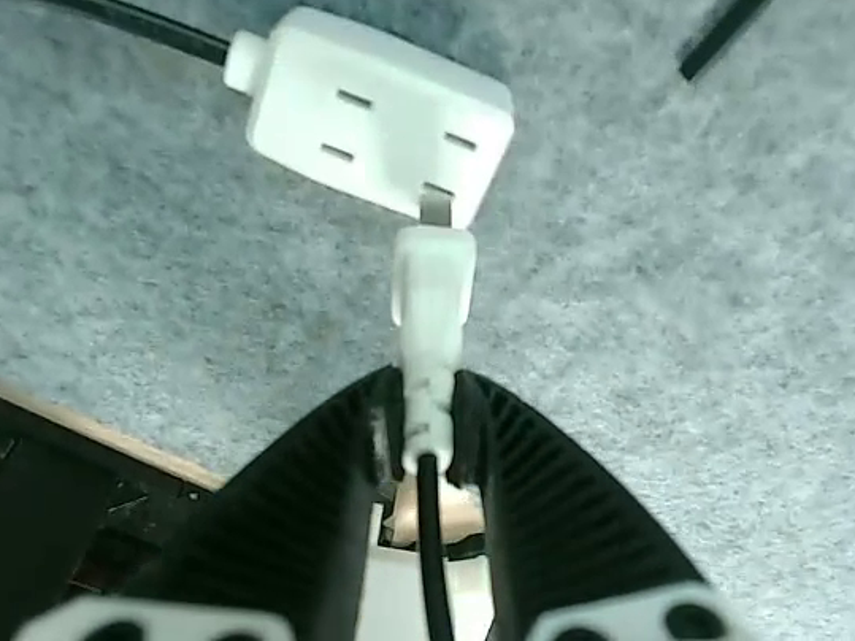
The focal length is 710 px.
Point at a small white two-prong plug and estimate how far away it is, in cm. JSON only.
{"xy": [432, 295], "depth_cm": 12.3}
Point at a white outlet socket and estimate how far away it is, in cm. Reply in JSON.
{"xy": [371, 118], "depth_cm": 13.7}
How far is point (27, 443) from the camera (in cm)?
23.3
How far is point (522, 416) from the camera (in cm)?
11.2
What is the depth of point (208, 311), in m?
0.197
